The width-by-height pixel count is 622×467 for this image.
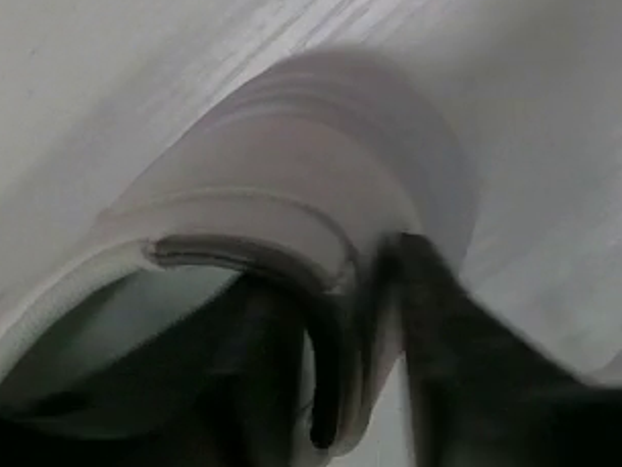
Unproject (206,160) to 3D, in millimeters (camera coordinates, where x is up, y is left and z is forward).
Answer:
(14, 20, 155)

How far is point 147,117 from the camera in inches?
8.14

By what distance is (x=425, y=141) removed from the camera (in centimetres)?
18.7

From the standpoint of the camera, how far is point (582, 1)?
16.3cm

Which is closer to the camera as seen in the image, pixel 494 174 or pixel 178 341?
pixel 178 341

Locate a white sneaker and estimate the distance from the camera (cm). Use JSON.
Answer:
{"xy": [306, 158], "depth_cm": 15.3}

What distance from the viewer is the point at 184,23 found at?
0.193 m

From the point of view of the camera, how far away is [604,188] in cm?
17.8

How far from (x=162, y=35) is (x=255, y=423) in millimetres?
126

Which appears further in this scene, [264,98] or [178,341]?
[264,98]

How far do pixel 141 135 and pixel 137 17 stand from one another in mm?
31

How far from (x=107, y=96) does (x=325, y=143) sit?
7.3 centimetres

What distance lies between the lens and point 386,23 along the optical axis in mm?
178

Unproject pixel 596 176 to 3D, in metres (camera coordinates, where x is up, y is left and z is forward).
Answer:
(0.013, -0.066, 0.178)

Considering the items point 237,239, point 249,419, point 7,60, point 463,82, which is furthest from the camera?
point 7,60

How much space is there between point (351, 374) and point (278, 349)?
15mm

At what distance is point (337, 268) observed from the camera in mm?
124

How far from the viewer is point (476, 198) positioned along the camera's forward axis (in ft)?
0.620
